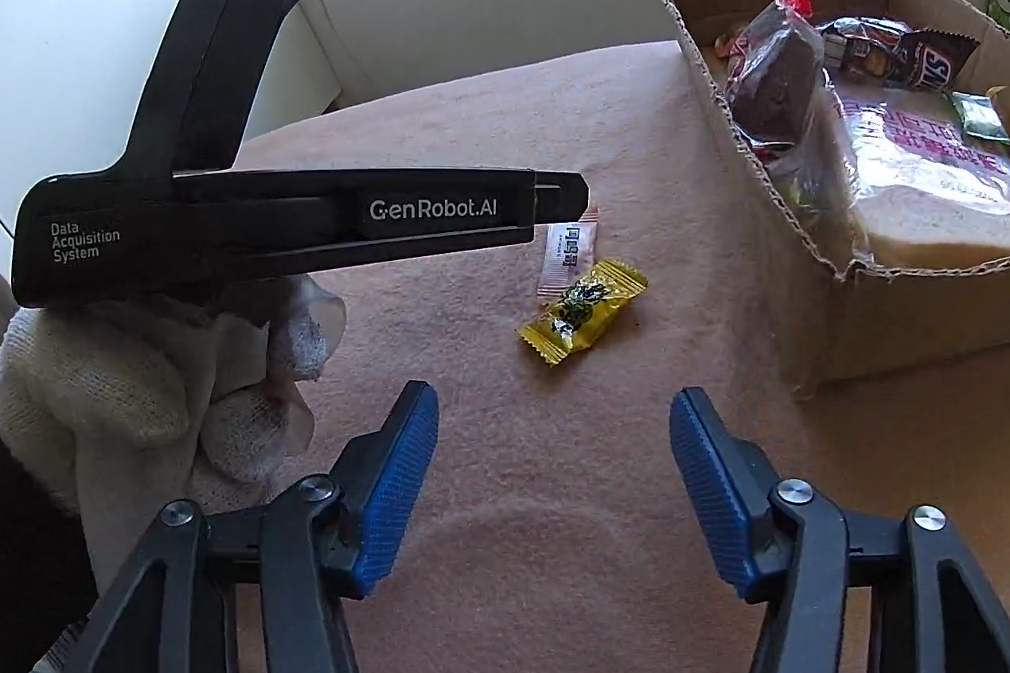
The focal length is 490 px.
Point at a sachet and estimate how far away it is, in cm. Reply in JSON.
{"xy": [567, 257], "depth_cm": 19.8}
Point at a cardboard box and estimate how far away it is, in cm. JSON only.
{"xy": [968, 300], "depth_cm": 8.4}
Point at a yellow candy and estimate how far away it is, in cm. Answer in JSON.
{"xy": [582, 313], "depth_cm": 17.0}
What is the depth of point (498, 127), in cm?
29.6
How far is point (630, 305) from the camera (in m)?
0.178
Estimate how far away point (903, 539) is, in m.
0.061
